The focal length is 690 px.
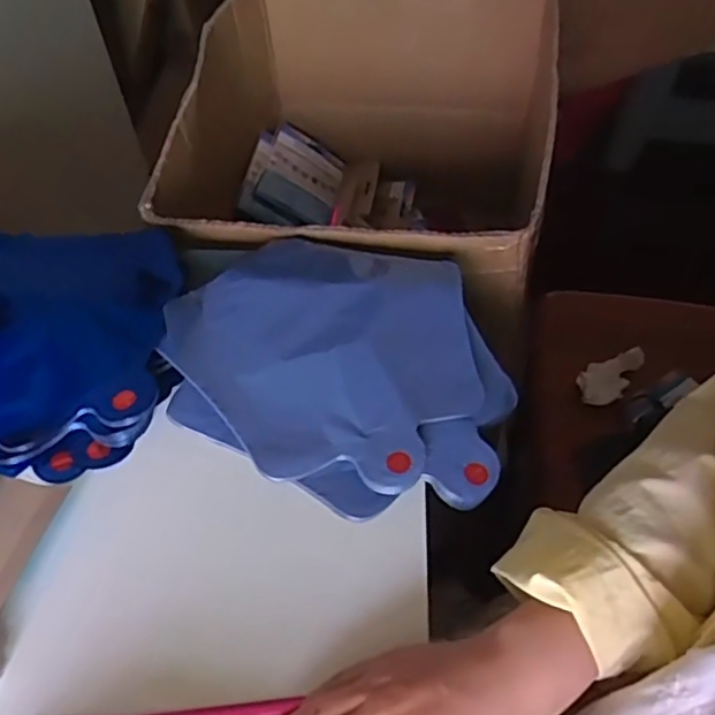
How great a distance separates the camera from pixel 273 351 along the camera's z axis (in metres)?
0.505

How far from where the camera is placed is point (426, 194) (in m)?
1.178

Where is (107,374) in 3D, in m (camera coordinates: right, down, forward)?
(-0.178, 0.012, 0.487)

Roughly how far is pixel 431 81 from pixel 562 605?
3.035ft

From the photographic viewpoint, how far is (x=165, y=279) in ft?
1.876

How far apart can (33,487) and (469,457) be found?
0.289 metres

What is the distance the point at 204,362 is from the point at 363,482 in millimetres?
149

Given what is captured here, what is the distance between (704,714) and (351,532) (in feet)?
0.688

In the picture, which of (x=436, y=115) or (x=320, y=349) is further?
(x=436, y=115)

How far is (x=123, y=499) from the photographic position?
1.429 feet

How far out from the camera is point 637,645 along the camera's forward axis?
1.103 feet

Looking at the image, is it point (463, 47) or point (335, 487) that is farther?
point (463, 47)

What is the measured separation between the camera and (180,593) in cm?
41.0

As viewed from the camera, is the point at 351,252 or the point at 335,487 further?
the point at 351,252

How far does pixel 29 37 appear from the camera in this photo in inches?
47.57

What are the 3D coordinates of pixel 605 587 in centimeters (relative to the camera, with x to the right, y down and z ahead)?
(12.2, 11.4, 33.7)

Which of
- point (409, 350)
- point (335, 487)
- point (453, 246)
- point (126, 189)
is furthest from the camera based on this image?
point (126, 189)

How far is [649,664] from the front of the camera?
13.58 inches

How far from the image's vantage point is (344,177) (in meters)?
1.118

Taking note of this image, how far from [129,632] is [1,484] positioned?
14.1cm

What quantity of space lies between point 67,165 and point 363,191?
65.8cm

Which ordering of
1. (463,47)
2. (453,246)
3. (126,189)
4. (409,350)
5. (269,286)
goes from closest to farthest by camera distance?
1. (409,350)
2. (269,286)
3. (453,246)
4. (463,47)
5. (126,189)

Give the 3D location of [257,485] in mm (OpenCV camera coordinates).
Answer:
(-65, 83, 441)
